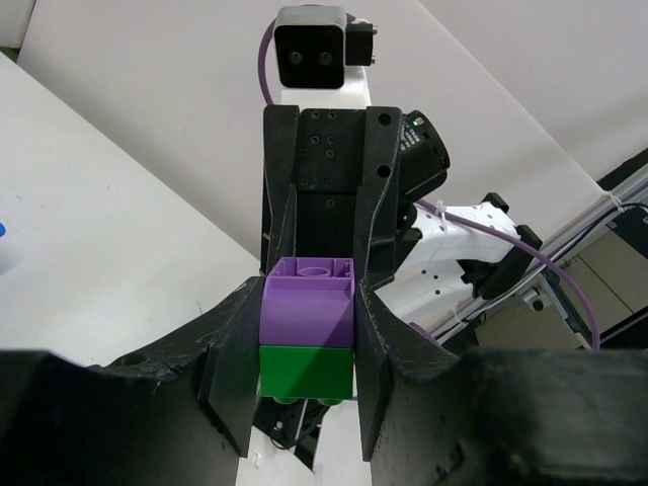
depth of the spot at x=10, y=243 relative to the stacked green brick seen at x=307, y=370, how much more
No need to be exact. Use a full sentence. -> Along the optical axis, the spot at x=10, y=243 lies beyond the stacked green brick seen at x=307, y=370 by 360 mm.
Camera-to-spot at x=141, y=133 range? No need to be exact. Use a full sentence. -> From the viewpoint of this photo, the spot at x=141, y=133 is 813 mm away.
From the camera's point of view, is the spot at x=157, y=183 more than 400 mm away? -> Yes.
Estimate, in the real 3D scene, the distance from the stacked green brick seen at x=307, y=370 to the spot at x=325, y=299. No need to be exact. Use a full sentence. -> The stacked green brick seen at x=307, y=370 and the spot at x=325, y=299 are 25 mm apart.
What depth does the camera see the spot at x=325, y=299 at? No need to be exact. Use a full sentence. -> The camera sees the spot at x=325, y=299 at a depth of 135 mm.
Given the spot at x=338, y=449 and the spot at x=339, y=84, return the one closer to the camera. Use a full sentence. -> Between the spot at x=339, y=84 and the spot at x=338, y=449, the nearer to the camera turns out to be the spot at x=339, y=84.
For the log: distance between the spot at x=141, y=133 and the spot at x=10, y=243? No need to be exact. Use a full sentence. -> Measured in 3D, the distance from the spot at x=141, y=133 to the spot at x=10, y=243 is 393 mm.
